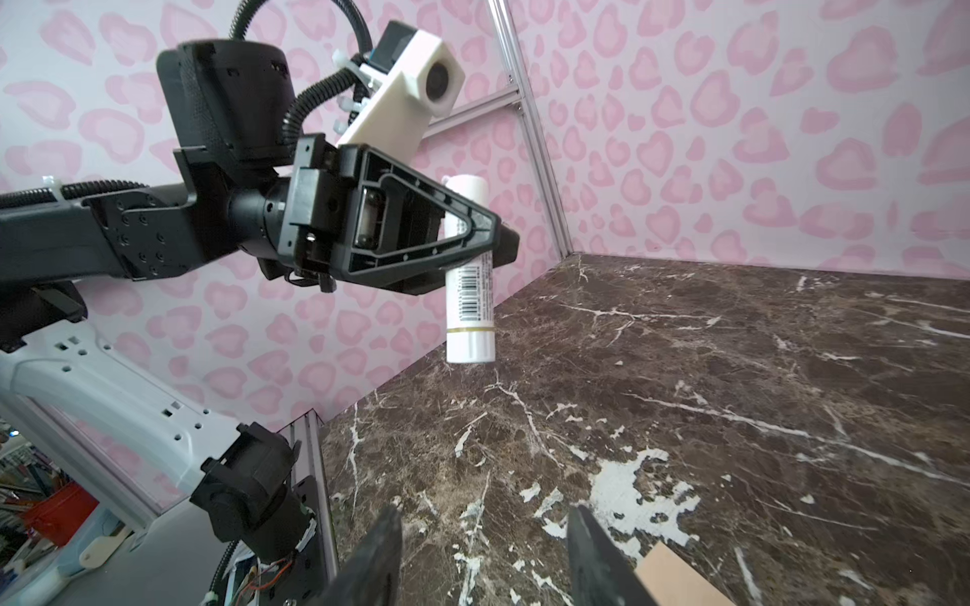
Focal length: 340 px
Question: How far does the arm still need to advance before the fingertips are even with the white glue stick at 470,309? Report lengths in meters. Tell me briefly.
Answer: 0.086 m ahead.

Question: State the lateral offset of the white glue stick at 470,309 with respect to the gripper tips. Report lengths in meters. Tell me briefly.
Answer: That's 0.004 m left.

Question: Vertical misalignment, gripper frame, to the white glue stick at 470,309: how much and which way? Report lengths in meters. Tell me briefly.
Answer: The white glue stick at 470,309 is 0.010 m up.

